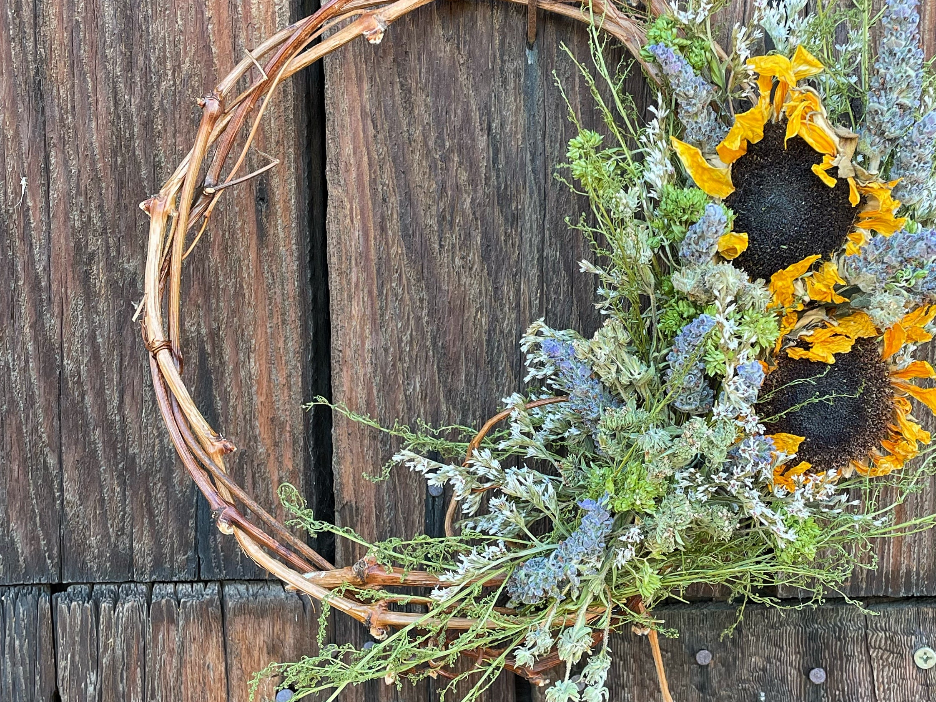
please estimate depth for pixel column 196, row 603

66.3 centimetres

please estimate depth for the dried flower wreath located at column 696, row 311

59.1 centimetres

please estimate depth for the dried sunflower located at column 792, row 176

58.4 centimetres

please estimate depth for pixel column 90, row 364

66.7 centimetres

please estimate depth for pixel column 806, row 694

66.4 centimetres

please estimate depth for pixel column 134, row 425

66.8 centimetres

